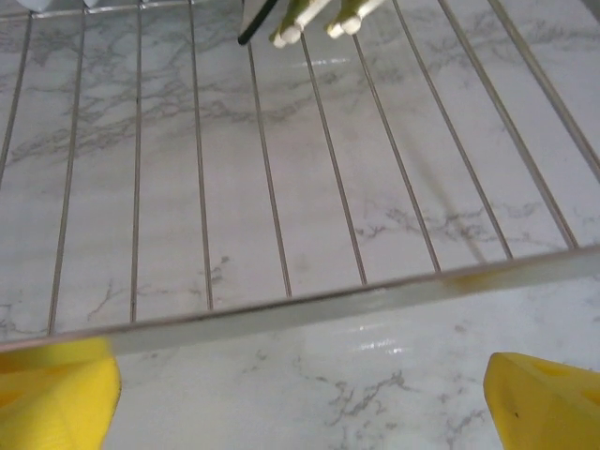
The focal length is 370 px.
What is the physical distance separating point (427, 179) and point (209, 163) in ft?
0.382

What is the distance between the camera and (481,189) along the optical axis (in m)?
0.192

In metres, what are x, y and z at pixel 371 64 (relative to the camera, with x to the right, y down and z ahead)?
(0.046, -0.104, 0.232)

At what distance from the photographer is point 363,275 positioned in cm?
17.2

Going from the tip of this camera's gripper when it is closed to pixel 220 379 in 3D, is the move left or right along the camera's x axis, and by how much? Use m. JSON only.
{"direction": "left", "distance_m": 0.033}

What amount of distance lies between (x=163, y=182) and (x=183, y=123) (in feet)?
0.132

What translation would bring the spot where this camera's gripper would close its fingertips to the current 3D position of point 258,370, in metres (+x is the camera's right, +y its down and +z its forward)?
(-0.018, 0.023, 0.060)

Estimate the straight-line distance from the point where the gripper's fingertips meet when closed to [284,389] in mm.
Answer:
65

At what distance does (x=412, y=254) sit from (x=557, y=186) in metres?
0.091

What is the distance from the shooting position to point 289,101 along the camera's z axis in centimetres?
21.8

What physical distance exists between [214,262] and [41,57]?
0.614 ft

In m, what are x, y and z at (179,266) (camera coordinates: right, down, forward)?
(-0.057, 0.018, 0.173)

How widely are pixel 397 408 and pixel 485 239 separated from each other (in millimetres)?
90

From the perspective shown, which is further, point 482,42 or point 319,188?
point 482,42

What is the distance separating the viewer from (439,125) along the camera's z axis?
0.691 feet

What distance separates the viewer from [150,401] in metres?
0.148

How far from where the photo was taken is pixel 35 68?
9.03 inches

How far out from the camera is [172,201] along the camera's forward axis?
7.43 inches

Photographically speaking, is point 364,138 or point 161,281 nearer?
point 161,281

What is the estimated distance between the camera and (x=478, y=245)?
17.9 cm

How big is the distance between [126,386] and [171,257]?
5.8 centimetres

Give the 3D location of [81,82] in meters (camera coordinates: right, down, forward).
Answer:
(-0.134, -0.089, 0.224)

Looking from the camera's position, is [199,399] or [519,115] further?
[519,115]

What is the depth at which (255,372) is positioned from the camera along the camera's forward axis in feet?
0.501

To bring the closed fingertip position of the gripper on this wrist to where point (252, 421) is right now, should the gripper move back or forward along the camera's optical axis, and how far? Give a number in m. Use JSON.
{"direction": "forward", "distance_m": 0.052}

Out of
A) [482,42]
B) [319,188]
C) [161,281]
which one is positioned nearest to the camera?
[161,281]

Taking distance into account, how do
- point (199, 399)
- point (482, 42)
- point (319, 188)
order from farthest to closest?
1. point (482, 42)
2. point (319, 188)
3. point (199, 399)
